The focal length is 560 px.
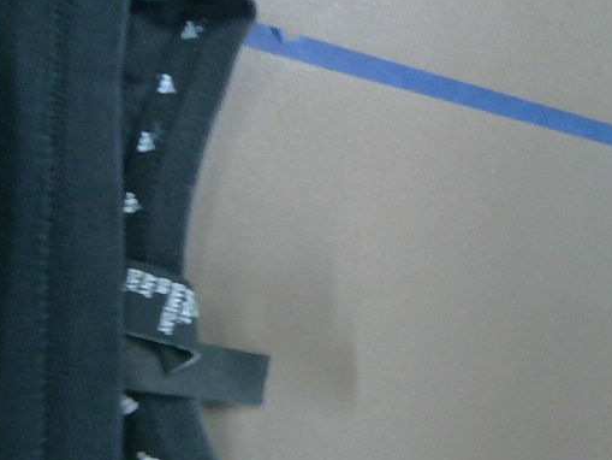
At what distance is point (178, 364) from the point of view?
0.164 m

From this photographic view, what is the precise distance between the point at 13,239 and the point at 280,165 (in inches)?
3.42

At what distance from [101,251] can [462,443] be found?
150 millimetres

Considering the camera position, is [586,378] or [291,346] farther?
[586,378]

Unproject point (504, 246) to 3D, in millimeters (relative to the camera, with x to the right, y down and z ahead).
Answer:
(82, 7, 231)

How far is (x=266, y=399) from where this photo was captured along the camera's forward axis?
7.34 inches

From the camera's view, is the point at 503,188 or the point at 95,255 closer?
the point at 95,255

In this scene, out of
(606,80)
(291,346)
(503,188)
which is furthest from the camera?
(606,80)

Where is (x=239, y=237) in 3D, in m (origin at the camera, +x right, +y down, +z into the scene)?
(-0.022, 0.003, 0.187)

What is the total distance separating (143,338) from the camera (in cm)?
16.2

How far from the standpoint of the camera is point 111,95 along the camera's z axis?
0.166 m

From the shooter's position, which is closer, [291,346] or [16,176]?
[16,176]

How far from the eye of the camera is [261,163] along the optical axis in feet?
0.631

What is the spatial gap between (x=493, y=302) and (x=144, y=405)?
0.139m

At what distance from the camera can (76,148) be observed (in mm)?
160

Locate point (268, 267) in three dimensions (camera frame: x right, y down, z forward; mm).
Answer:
(-13, 13, 190)

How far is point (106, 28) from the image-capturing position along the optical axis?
16.7 centimetres

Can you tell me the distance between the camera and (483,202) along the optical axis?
0.229 meters

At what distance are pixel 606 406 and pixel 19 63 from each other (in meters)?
0.261

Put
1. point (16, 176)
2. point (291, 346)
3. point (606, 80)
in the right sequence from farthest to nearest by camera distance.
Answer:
point (606, 80)
point (291, 346)
point (16, 176)

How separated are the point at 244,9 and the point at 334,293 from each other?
0.103 meters

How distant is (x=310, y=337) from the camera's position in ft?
0.638

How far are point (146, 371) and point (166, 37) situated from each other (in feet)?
0.345
